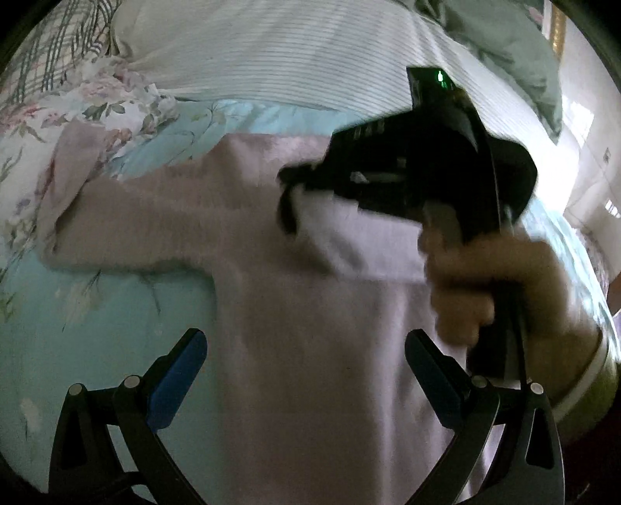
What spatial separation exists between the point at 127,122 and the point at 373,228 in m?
0.426

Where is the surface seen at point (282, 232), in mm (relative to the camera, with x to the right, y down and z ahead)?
(-22, -23, 219)

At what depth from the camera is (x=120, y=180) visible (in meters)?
0.238

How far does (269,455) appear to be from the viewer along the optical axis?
10.6 centimetres

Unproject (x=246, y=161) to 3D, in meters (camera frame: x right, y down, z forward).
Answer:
(-0.071, -0.115, 0.263)

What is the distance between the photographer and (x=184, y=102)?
1.170 ft

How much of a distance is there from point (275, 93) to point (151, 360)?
451 millimetres

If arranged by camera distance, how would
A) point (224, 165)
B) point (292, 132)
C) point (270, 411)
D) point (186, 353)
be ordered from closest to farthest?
point (186, 353), point (270, 411), point (224, 165), point (292, 132)

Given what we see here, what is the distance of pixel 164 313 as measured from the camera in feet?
0.505

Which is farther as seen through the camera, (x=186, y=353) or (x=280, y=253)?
(x=280, y=253)

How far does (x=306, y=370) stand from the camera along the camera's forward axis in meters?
0.146

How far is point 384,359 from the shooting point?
155 mm

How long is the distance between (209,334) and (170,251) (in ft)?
0.285

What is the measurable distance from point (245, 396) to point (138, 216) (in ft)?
0.667

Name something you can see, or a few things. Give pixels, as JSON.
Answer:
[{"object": "white pillow", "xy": [291, 51]}, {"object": "turquoise bedspread", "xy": [78, 311]}]

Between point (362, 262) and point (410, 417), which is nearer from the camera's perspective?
point (410, 417)

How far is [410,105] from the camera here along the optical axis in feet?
1.189

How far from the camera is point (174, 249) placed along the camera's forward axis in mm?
189
